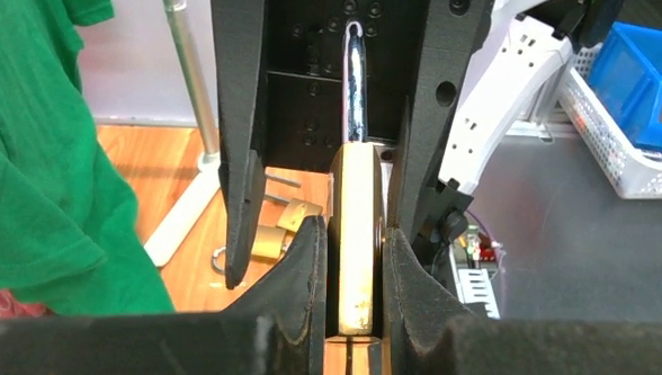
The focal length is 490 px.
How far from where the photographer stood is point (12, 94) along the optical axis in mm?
410

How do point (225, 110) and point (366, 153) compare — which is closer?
point (366, 153)

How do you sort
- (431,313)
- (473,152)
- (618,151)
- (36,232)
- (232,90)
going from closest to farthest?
1. (431,313)
2. (232,90)
3. (36,232)
4. (473,152)
5. (618,151)

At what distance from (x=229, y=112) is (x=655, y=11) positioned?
3.987 m

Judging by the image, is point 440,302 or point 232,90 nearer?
point 440,302

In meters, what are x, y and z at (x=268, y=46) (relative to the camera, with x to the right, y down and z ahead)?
(-0.024, -0.054, 0.187)

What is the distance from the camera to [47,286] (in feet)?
1.308

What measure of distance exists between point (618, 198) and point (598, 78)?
233 millimetres

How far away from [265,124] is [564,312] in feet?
1.770

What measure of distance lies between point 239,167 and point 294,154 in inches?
1.66

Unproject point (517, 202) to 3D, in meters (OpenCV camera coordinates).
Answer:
(0.281, 0.022, 0.715)

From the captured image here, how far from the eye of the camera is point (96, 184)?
1.792ft

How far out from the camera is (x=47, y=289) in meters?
0.404

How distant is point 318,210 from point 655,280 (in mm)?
470

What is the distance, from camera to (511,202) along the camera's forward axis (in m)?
0.714

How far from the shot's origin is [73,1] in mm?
646

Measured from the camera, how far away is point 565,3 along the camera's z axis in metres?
0.459

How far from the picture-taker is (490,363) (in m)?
0.032

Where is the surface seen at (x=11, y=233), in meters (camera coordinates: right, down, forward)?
(-0.212, 0.031, 0.337)

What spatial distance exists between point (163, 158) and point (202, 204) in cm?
12.5

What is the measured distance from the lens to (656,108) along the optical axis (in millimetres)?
686

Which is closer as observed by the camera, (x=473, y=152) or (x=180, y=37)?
(x=473, y=152)

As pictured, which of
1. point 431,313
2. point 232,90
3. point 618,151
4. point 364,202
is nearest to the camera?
point 431,313
